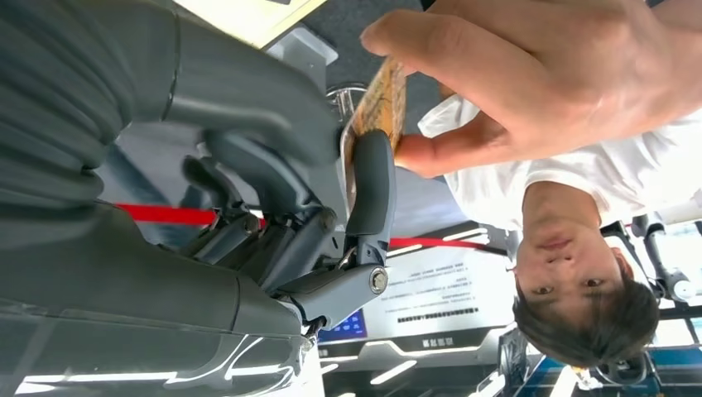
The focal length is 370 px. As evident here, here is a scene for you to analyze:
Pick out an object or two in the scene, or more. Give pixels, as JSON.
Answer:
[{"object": "wooden card", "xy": [380, 104]}]

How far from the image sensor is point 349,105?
2.19 metres
